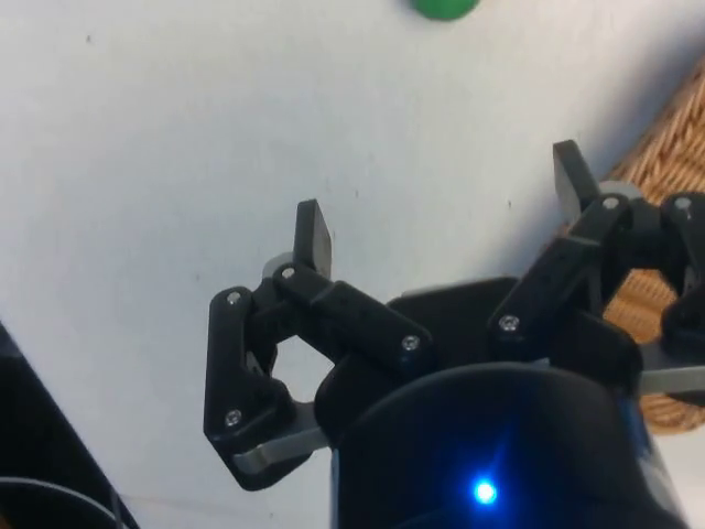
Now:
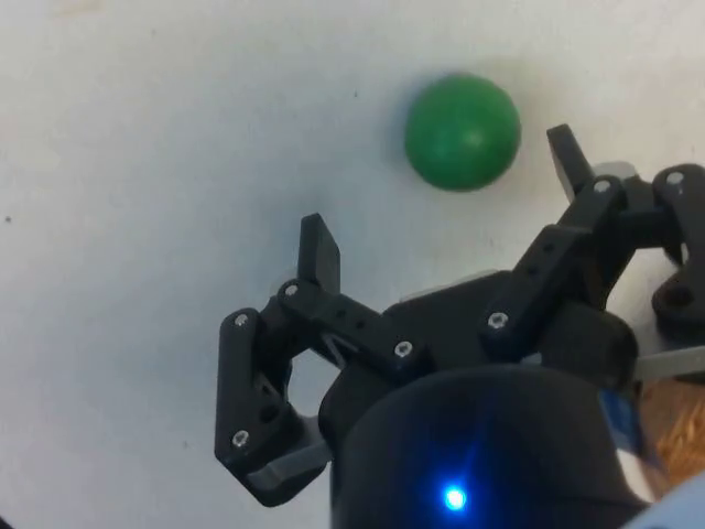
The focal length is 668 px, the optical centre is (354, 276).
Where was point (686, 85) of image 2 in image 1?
out of view
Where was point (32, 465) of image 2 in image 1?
[63, 293]
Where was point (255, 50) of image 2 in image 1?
out of view
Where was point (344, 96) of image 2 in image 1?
out of view
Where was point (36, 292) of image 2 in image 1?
[100, 112]
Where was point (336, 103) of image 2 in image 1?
out of view
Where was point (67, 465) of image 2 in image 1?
[94, 295]
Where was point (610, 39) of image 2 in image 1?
out of view
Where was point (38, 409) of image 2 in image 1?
[79, 232]
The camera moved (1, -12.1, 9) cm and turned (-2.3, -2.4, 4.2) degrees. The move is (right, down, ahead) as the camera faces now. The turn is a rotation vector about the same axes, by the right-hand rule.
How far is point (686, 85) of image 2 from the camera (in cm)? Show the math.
Match in image 1: out of view, so can't triangulate
Depth by eye ≈ 26.2 cm
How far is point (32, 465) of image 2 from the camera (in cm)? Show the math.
Match in image 1: (63, 293)
Lens distortion: small
Without the rotation = (63, 293) rotated by (2.3, 2.4, -4.2) degrees = (97, 286)
Disparity in y = 286 - 465 = -179 px
Pixels from centre = 286 - 276 = 10 px
Depth = (focal length · move down - pixels from centre · move ahead) / disparity = (668 · (-12.1) - 10 · 9) / (-179) = (-8082.8 - 90) / (-179) = -8172.8 / (-179) = 45.7 cm
